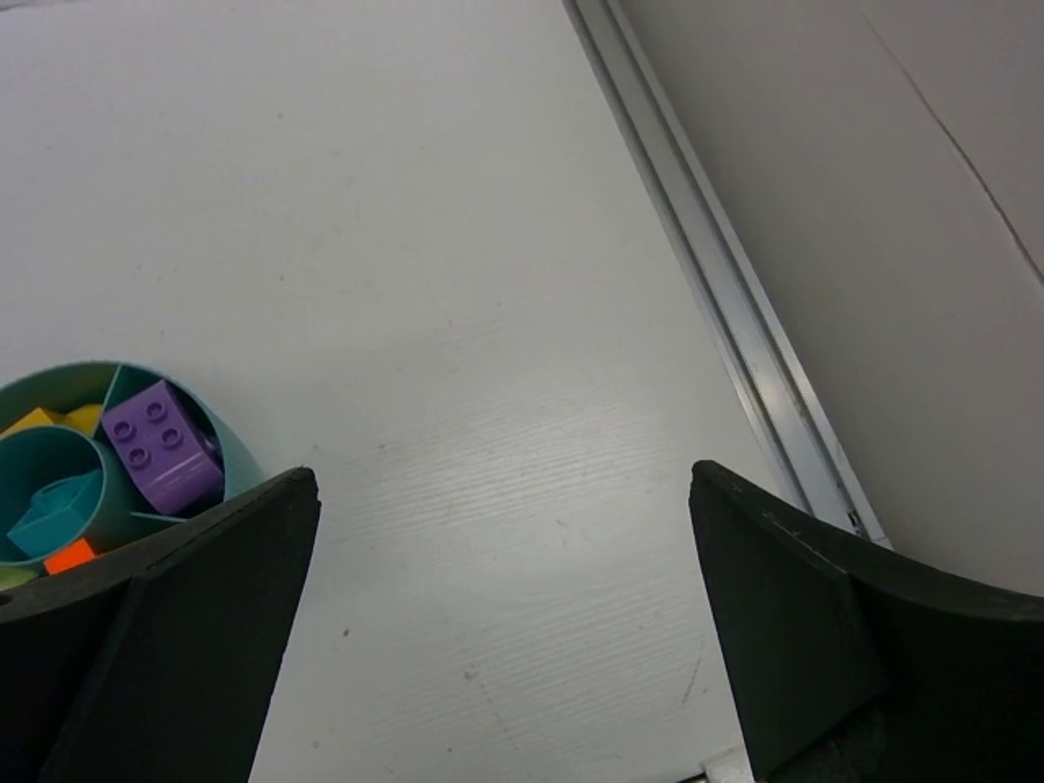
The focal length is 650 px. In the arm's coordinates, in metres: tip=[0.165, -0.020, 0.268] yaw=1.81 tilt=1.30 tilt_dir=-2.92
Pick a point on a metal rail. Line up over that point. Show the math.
Metal rail: at (734, 310)
Going straight down, the gripper lands at: (498, 608)
Error right in the picture ≈ 0.177 m
Error up in the picture ≈ 0.215 m
Picture right, in the arm's axes = (cos(yaw), sin(yaw)) = (cos(1.81), sin(1.81)) = (-0.237, 0.972)
Picture up, in the arm's axes = (-sin(yaw), cos(yaw)) = (-0.972, -0.237)
Move = error right × picture right + error up × picture up = 0.177 × (-0.237, 0.972) + 0.215 × (-0.972, -0.237) = (-0.251, 0.121) m
Goal = tip + move = (0.165, -0.020) + (-0.251, 0.121) = (-0.086, 0.101) m
Length of the move = √((-0.251)² + 0.121²) = 0.279 m
Lined up already (within 0.02 m)? 0.279 ≥ 0.02, so no
